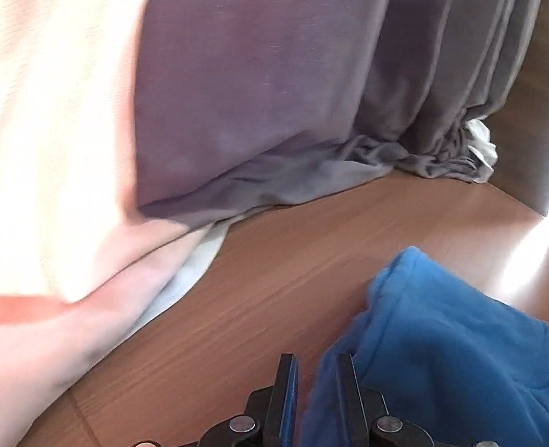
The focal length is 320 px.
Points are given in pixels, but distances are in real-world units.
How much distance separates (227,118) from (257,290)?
152 millimetres

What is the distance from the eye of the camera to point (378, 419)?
2.69 inches

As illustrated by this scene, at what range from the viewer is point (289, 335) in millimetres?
245

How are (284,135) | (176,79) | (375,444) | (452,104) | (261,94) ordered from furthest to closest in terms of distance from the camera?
(452,104), (284,135), (261,94), (176,79), (375,444)

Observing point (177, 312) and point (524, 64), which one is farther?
point (524, 64)

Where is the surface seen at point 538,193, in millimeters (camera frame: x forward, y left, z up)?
(600, -646, 112)

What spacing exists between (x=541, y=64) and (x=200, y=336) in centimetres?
86.0

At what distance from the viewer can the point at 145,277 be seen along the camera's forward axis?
24.4 centimetres

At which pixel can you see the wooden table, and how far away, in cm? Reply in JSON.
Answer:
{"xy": [239, 304], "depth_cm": 26.8}

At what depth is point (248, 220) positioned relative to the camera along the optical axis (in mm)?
372

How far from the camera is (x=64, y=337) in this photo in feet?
0.579

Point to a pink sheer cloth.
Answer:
[6, 163]

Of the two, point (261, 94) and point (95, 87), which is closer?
point (95, 87)

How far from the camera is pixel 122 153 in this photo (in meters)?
0.216

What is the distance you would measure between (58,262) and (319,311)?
21.4cm

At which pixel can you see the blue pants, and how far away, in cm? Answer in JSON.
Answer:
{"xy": [449, 359], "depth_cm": 13.7}

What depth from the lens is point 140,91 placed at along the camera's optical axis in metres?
0.211

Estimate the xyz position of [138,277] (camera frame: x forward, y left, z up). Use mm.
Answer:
(240, 111, -39)

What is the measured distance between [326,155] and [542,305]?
14.49 inches

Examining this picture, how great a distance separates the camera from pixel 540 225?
549mm
